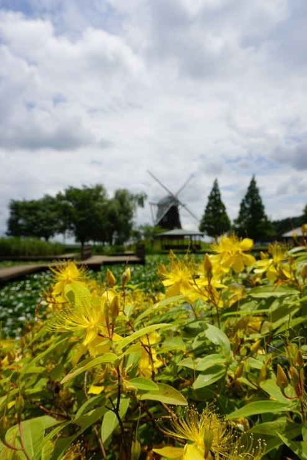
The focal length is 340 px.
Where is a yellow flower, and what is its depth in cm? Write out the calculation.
Position in the image: (86, 320)
Edge pixels: (74, 283), (97, 354)
Apparent size = √((97 − 74)² + (354 − 283)²) = 75 px
Physical size ≈ 5.6 cm
Distance from the camera = focal length × physical size / apparent size = 340 × 5.6 / 75 = 25.4 cm
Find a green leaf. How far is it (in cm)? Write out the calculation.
Position in the image: (258, 409)
Edge pixels: (225, 417), (288, 404)
Apparent size = √((288 − 225)² + (417 − 404)²) = 64 px
Physical size ≈ 4.9 cm
Distance from the camera = focal length × physical size / apparent size = 340 × 4.9 / 64 = 26.0 cm
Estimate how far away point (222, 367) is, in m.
0.262
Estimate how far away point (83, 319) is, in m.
0.259
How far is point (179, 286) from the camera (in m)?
0.270
